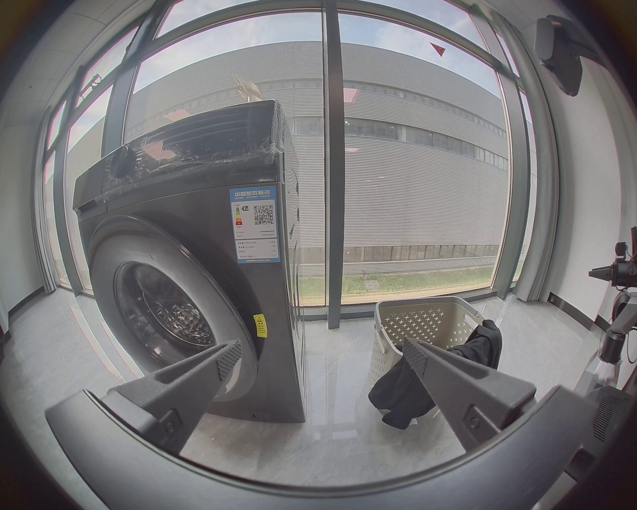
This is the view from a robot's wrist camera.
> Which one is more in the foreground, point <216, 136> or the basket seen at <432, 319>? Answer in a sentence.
It's point <216, 136>.
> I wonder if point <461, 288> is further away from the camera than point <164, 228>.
Yes.
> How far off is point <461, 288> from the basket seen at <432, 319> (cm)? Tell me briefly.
Straight line: 84 centimeters.
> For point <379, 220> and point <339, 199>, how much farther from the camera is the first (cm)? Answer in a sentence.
It's 19 centimeters deeper.
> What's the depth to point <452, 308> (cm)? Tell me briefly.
56 centimeters, roughly.
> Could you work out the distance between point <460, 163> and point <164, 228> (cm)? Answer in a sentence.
They're about 139 centimeters apart.
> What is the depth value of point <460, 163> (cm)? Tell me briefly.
81 centimeters.
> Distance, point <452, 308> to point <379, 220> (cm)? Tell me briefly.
Around 56 centimeters.
